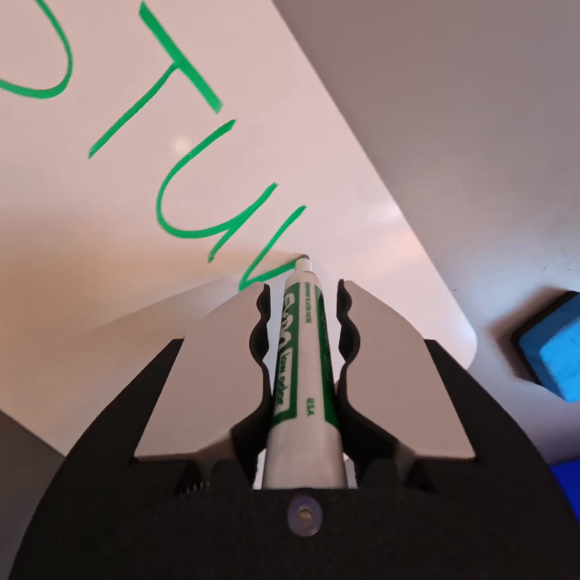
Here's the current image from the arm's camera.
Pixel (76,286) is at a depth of 6.1 inches.
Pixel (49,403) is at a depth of 6.5 inches.
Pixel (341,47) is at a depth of 5.7 inches.
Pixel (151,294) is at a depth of 6.3 inches.
